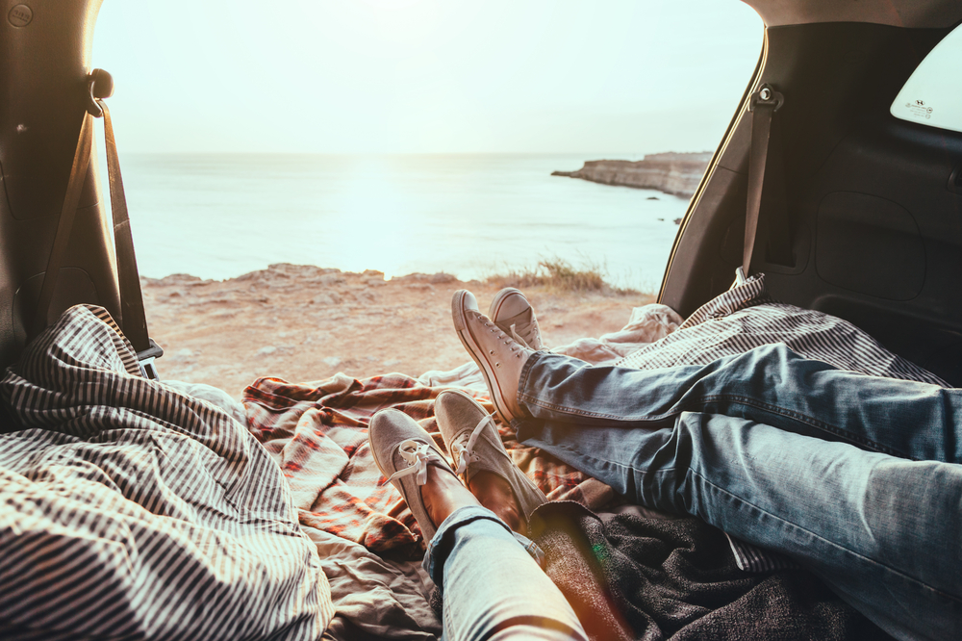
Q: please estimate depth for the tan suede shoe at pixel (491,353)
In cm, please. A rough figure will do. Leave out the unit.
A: 108
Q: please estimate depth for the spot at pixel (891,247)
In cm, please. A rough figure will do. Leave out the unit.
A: 106
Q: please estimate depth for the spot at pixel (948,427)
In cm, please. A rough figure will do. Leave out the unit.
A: 65
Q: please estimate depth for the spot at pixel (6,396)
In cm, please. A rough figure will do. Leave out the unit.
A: 67
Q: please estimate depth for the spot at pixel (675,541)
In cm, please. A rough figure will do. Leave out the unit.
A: 72
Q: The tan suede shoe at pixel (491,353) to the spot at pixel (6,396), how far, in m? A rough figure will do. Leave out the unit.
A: 0.70
